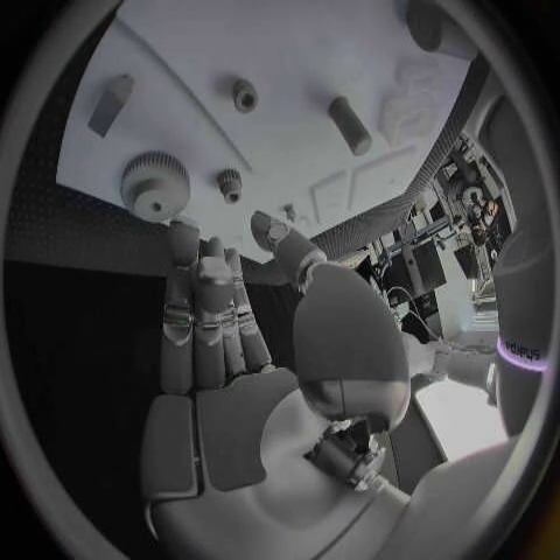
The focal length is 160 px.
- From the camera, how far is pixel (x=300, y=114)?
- Pixel (x=300, y=114) sits about 3.5 inches away.
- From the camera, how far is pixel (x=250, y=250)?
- Pixel (x=250, y=250) sits about 11.8 inches away.
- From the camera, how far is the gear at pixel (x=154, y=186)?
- The gear at pixel (x=154, y=186) sits about 3.5 inches away.
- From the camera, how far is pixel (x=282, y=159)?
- Pixel (x=282, y=159) sits about 4.9 inches away.
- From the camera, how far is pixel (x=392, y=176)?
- Pixel (x=392, y=176) sits about 8.0 inches away.
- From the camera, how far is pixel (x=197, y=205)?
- Pixel (x=197, y=205) sits about 6.0 inches away.
